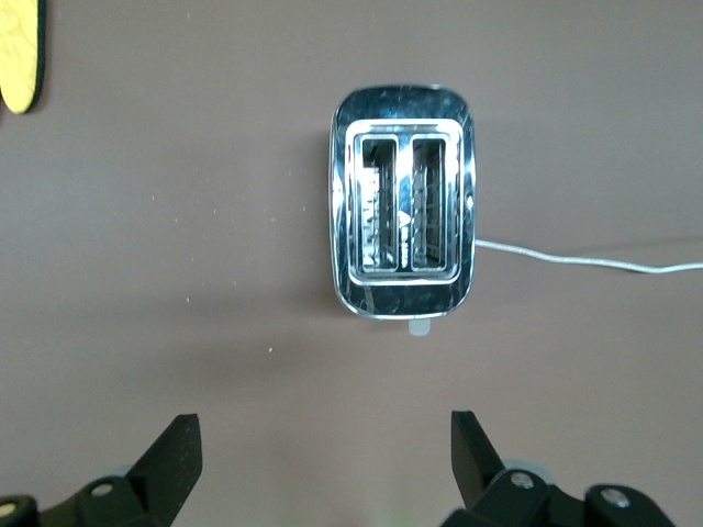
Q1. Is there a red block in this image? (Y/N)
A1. N

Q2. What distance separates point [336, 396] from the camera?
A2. 0.653 m

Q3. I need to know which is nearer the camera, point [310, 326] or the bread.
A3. not in the image

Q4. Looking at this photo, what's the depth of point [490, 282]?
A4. 0.639 m

